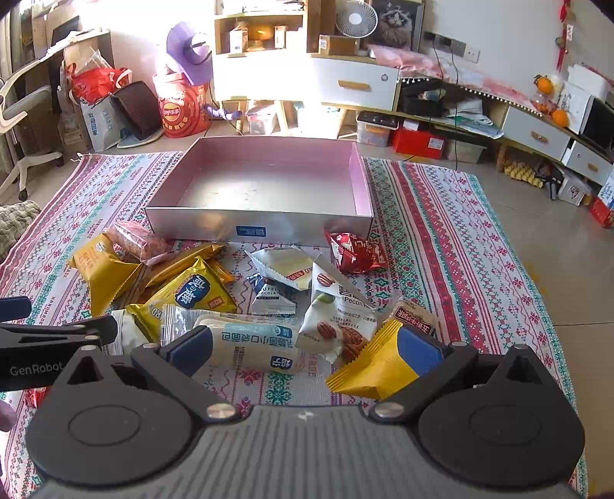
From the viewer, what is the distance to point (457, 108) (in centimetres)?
100.3

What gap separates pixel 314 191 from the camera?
389 millimetres

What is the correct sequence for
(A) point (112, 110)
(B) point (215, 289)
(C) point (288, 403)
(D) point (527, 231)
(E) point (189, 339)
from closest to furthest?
1. (E) point (189, 339)
2. (C) point (288, 403)
3. (B) point (215, 289)
4. (D) point (527, 231)
5. (A) point (112, 110)

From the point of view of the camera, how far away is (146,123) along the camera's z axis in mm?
1206

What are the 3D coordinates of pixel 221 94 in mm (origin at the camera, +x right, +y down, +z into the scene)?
(-366, -739, 1074)

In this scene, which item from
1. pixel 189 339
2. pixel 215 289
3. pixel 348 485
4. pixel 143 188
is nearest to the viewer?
pixel 348 485

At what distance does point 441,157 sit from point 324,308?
1297mm

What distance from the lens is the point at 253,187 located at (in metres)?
0.390

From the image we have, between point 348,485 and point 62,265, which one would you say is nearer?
point 348,485

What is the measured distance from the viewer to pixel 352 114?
1.198 metres

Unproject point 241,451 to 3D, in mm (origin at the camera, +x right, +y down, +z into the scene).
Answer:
(-12, 35, 43)

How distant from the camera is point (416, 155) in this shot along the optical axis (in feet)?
3.897

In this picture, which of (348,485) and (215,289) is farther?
(215,289)

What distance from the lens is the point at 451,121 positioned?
1019 millimetres

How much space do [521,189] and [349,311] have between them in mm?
1493

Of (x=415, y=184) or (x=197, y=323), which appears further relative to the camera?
(x=415, y=184)

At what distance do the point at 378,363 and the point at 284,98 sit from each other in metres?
1.192

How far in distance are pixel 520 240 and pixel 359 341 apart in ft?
3.463

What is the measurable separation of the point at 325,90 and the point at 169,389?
1231 millimetres

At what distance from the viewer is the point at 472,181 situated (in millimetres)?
439

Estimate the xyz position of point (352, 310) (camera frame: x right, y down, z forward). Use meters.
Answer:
(0.035, 0.037, 0.207)

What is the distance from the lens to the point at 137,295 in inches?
10.34

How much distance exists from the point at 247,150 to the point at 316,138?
0.111 m
